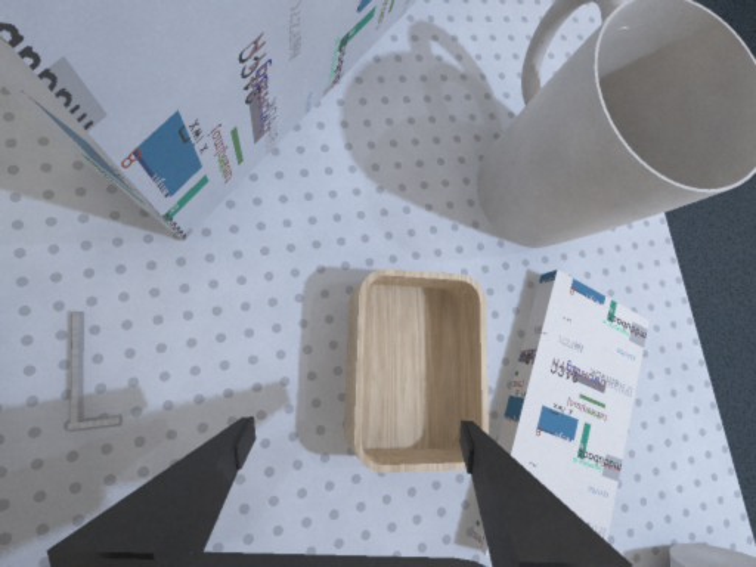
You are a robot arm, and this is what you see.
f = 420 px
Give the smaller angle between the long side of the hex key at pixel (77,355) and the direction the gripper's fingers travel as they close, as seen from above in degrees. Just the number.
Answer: 84
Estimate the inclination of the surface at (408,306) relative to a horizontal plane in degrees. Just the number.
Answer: 0
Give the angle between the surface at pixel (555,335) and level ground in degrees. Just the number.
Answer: 11
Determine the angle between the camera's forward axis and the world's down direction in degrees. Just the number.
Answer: 16
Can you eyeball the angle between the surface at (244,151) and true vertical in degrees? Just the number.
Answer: 0
